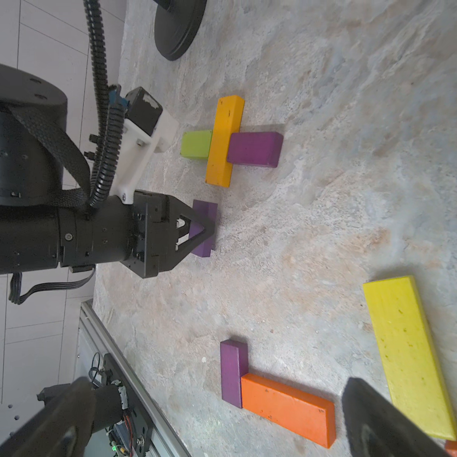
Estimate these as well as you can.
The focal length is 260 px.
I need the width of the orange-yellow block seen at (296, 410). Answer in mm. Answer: 35
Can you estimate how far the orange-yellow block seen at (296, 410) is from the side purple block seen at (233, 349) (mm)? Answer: 81
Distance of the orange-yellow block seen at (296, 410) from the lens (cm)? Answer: 22
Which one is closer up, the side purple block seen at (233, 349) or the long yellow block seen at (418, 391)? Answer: long yellow block
